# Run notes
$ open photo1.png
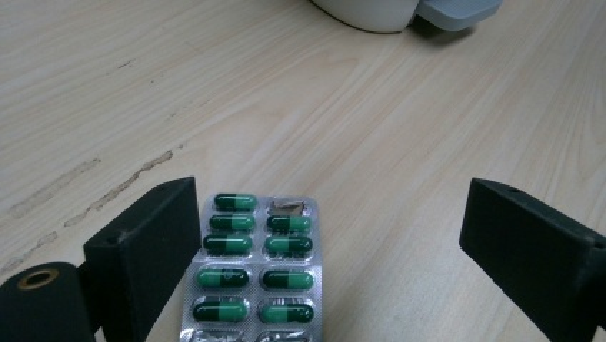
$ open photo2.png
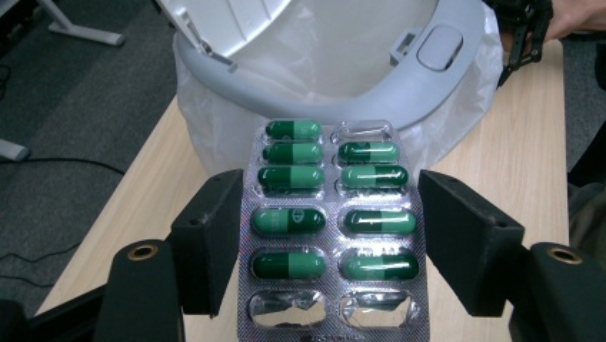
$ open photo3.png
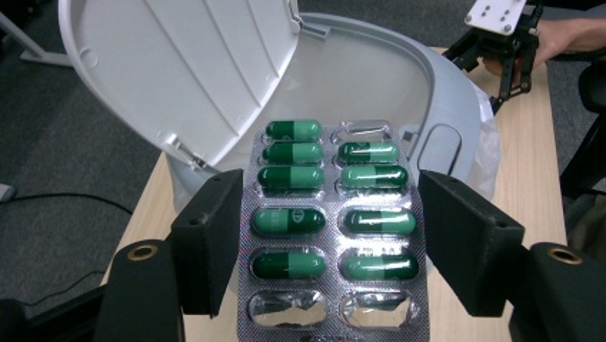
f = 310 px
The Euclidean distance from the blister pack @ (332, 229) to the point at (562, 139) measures 140.9 cm.
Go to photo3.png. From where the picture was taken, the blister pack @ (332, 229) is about 8.2 cm away.
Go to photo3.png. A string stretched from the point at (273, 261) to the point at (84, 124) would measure 181.9 cm.
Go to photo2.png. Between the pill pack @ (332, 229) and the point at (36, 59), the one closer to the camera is the pill pack @ (332, 229).
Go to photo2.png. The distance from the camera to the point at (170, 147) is 49.4 cm.
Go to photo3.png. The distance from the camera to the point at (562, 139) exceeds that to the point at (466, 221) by 104.7 cm.
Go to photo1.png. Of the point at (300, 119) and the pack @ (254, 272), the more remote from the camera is the point at (300, 119).
